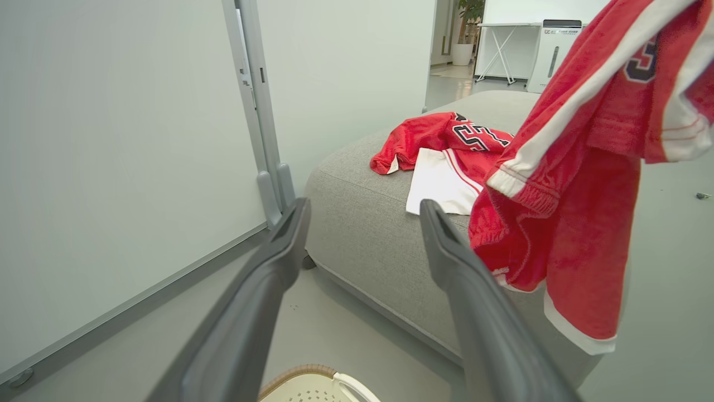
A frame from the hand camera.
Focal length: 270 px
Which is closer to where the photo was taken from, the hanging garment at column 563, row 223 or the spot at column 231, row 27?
the hanging garment at column 563, row 223
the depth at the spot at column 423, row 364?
53.0 cm
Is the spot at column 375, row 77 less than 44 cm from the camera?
no
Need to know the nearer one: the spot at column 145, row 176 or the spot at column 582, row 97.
the spot at column 582, row 97
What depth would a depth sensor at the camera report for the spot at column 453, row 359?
46.4 cm
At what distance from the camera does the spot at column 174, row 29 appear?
50.9 cm
